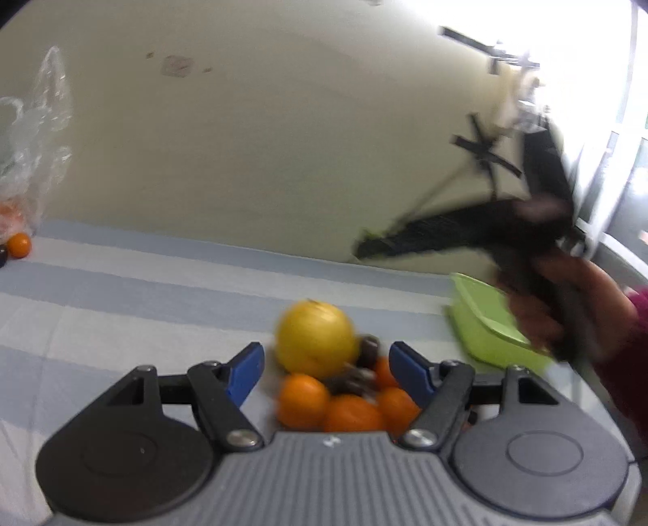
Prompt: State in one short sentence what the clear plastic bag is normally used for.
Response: It is normally used for holding and carrying items such as groceries.

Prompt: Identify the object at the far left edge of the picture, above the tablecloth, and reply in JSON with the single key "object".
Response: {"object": "clear plastic bag"}

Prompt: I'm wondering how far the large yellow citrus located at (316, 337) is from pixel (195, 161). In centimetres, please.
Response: ~26.8 cm

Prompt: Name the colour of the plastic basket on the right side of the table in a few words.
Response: Light green

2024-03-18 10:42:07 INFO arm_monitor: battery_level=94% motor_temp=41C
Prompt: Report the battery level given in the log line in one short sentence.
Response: The battery level is 94%.

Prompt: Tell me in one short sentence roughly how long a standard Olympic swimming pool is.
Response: A standard Olympic swimming pool is 50 metres long.

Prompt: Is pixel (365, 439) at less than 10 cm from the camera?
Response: yes

